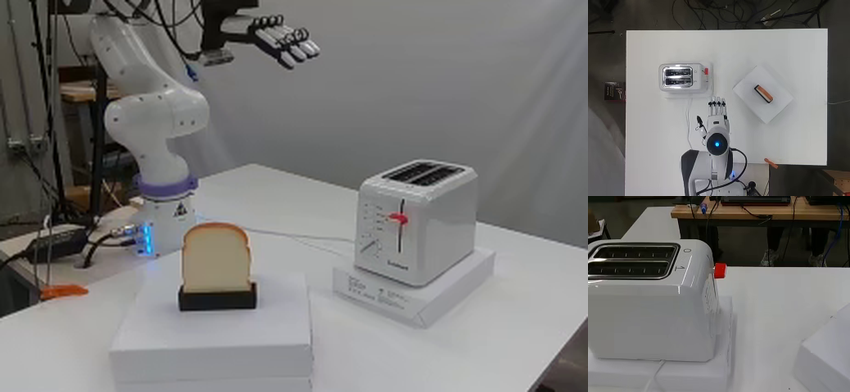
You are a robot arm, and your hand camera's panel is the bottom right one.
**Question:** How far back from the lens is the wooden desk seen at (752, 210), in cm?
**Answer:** Estimated at 111.9 centimetres.

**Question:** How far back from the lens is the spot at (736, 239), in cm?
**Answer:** Estimated at 219.3 centimetres.

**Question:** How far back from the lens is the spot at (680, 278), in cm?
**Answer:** Estimated at 37.2 centimetres.

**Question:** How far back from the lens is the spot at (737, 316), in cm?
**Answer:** Estimated at 61.8 centimetres.

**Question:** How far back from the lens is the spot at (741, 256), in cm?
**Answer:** Estimated at 199.3 centimetres.

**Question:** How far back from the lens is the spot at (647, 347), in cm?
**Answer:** Estimated at 44.6 centimetres.

